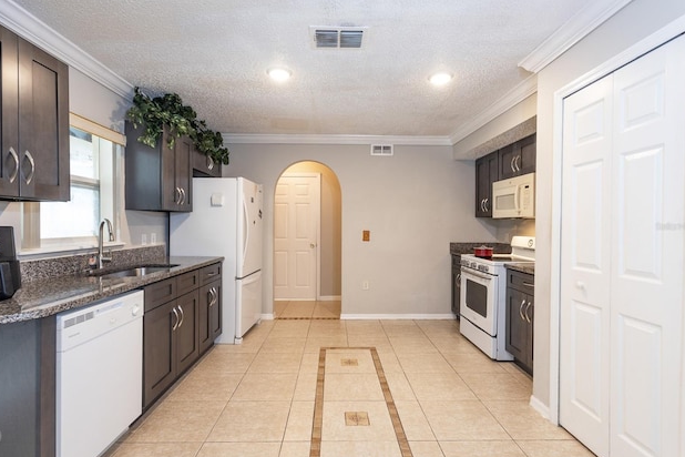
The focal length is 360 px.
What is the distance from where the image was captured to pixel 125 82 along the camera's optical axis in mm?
2931

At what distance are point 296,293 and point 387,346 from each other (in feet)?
8.69

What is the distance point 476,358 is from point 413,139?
109 inches

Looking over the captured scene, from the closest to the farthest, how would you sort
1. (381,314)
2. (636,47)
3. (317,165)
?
1. (636,47)
2. (381,314)
3. (317,165)

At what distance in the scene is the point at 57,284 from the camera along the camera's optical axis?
203 centimetres

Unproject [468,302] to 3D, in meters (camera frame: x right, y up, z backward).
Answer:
(1.38, -0.81, -4.02)

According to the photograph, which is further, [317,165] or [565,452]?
[317,165]

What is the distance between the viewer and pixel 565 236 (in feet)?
7.22

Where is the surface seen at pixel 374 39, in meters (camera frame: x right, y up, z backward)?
(0.20, 1.18, -2.26)

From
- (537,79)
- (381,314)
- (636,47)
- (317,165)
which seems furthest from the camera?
(317,165)

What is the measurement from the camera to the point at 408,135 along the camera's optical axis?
474 centimetres

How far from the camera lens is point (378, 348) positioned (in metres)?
3.72

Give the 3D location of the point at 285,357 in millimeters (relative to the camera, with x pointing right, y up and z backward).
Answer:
(-542, -1222, -3454)

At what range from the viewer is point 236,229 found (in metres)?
3.83

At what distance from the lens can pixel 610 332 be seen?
6.13 feet

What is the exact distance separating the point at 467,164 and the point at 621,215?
3.25m

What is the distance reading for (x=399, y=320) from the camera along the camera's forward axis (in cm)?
482

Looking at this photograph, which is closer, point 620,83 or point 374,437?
point 620,83

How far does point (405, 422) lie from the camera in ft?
7.67

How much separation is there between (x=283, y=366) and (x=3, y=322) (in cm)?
221

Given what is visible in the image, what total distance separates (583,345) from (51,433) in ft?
8.66

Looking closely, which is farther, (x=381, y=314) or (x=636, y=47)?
(x=381, y=314)

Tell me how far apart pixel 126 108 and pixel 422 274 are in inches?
149
